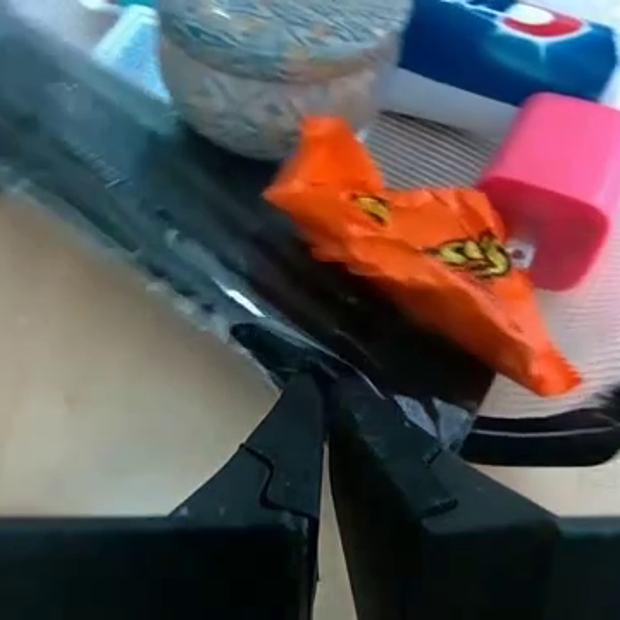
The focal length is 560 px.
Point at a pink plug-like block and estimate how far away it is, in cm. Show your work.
Pixel: (557, 174)
Opposite edges: (493, 160), (614, 214)
Size in the image = sqrt((614 - 493)**2 + (214 - 160)**2) = 133 px
Real size ~ 2.9 cm
Distance = focal length * real size / size in the image = 560 * 2.9 / 133 = 12.2 cm
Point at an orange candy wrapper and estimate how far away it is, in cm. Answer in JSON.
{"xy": [419, 238], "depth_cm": 11.1}
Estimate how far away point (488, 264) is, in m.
0.11
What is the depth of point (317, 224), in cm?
10.7
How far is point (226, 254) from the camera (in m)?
0.12
